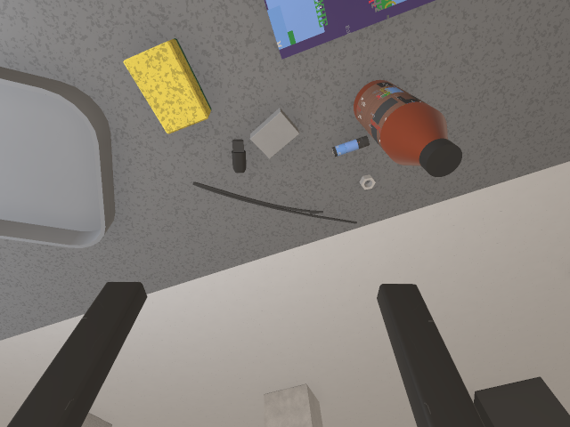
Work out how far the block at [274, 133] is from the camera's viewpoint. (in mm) 379 mm
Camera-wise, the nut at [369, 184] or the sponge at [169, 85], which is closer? the sponge
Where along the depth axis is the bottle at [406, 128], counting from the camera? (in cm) 26.8 cm
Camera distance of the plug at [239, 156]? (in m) 0.399 m
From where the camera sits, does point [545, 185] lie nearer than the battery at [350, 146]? no
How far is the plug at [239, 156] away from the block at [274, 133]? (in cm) 5.9 cm
